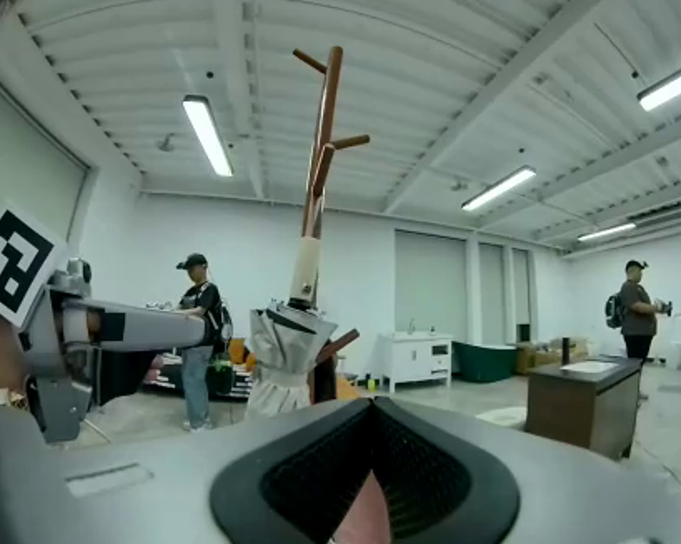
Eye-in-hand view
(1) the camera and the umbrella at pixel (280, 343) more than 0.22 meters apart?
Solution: Yes
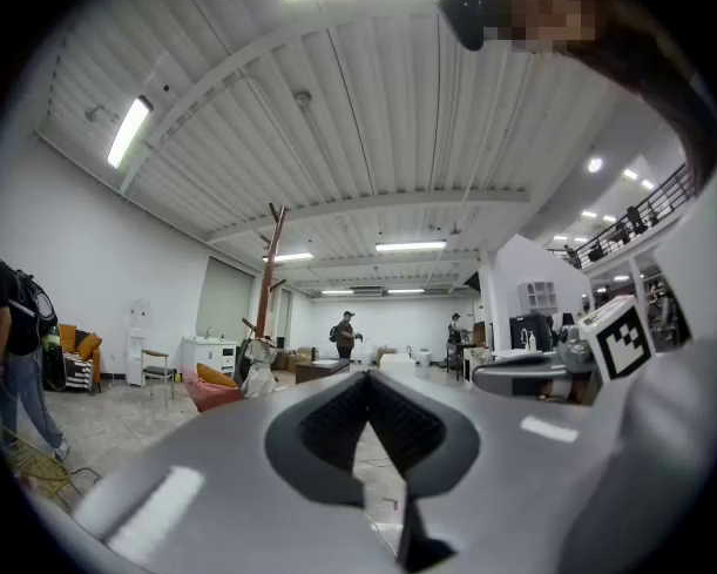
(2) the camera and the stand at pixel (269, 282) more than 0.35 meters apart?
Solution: Yes
